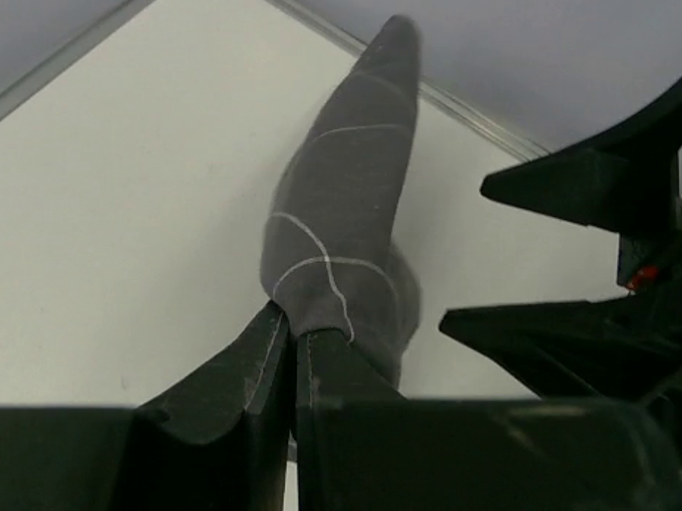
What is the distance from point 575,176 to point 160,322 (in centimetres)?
42.8

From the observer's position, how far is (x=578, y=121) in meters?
0.681

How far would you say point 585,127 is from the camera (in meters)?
0.678

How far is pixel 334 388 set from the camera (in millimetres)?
86

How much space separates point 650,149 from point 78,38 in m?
0.705

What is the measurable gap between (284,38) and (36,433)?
772mm

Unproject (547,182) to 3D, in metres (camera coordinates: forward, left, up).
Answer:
(0.301, -0.107, 0.038)

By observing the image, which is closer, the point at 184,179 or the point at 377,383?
the point at 377,383

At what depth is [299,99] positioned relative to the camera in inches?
27.85

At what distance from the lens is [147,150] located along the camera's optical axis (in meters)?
0.659

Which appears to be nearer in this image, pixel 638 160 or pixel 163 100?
pixel 638 160

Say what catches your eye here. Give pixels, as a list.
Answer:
- bunched cloth (349, 203)

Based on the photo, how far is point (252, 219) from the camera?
62.9 centimetres

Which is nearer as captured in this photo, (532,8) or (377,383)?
(377,383)

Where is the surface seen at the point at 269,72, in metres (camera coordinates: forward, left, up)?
(0.720, 0.091, 0.232)

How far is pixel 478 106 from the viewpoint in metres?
0.744

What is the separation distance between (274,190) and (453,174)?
0.215 metres

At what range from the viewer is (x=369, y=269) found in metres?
0.140
